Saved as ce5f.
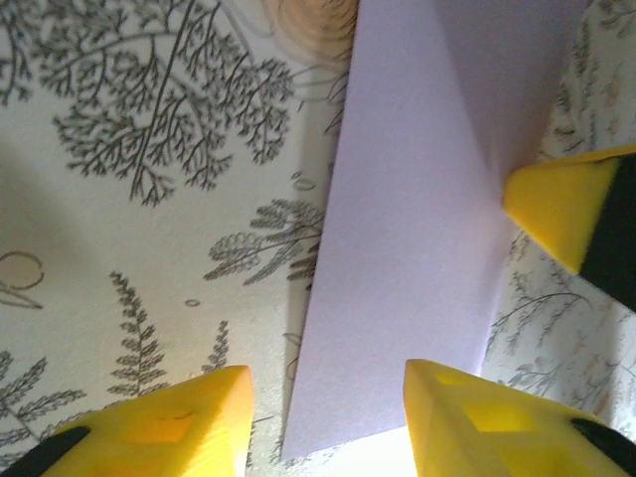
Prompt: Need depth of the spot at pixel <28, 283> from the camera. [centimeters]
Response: 7.2

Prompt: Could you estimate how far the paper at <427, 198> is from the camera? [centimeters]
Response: 12.6

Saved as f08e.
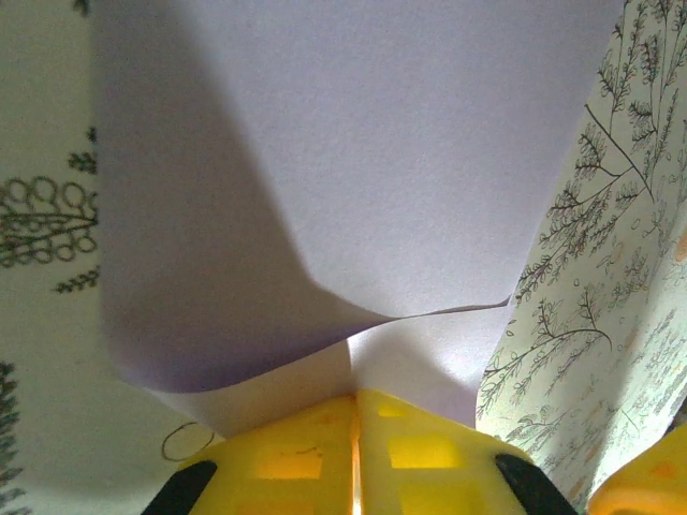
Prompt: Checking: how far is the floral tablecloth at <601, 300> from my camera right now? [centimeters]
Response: 17.0

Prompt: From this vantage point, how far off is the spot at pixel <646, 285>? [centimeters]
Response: 20.3

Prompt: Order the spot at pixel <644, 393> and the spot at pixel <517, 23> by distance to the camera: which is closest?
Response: spot at pixel <517, 23>

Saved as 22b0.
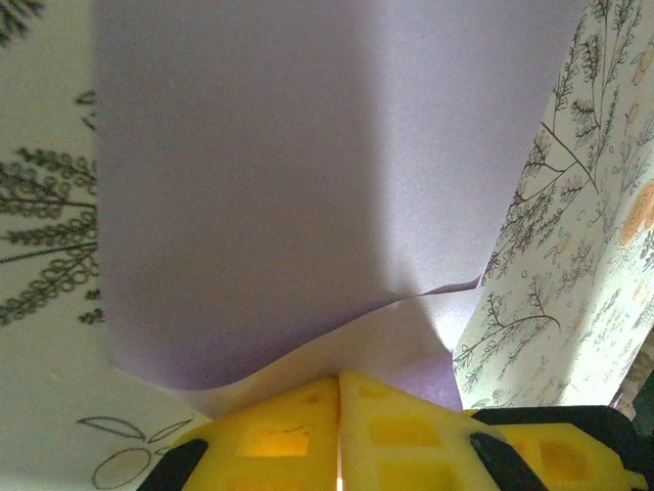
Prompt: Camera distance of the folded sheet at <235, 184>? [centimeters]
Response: 5.9

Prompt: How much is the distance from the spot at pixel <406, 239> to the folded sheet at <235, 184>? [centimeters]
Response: 4.4

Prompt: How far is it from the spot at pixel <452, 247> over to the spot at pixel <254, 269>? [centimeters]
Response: 5.7

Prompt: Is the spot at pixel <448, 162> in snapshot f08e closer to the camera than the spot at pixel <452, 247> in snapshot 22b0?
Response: yes

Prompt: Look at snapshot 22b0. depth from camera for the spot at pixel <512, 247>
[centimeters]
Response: 12.7

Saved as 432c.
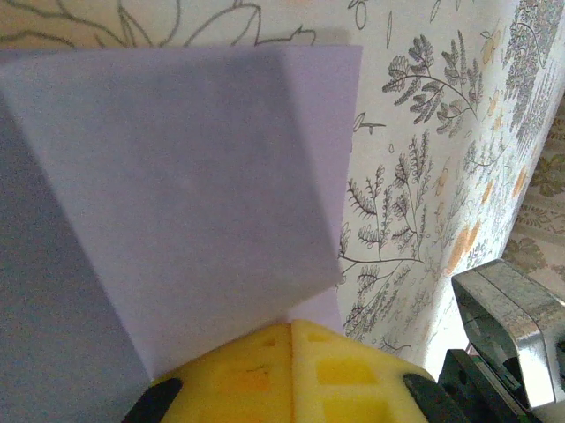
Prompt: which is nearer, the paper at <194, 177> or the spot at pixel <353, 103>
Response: paper at <194, 177>

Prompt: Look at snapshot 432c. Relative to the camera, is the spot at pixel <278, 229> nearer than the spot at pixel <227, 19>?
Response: no

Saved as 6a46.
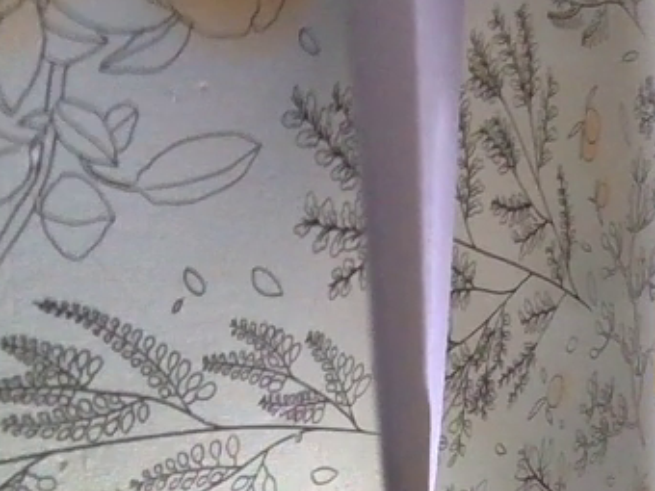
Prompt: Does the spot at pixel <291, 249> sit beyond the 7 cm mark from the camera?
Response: yes

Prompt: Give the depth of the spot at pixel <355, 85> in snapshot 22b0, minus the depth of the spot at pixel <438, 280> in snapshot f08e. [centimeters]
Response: -3.1

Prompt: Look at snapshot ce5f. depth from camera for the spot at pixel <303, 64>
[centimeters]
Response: 9.1

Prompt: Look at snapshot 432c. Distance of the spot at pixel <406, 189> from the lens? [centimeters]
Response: 13.3

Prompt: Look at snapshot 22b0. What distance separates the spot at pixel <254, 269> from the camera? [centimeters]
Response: 6.7

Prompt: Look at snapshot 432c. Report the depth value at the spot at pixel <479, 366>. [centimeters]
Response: 17.3

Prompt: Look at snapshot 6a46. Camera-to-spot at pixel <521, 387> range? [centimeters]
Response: 17.7

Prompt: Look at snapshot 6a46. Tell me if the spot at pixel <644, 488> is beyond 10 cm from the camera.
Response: yes

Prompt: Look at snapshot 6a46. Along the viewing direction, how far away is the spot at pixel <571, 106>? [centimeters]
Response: 18.1

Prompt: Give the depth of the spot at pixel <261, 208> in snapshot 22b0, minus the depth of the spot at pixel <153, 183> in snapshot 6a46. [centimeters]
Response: -3.6

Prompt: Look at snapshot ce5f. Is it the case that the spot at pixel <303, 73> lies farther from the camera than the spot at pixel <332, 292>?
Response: no

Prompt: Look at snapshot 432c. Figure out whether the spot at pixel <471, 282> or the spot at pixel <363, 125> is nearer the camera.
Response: spot at pixel <363, 125>

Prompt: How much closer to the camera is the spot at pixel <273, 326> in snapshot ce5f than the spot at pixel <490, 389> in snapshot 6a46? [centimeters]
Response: 6.0

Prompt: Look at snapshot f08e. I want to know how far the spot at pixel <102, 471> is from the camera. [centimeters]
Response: 6.2

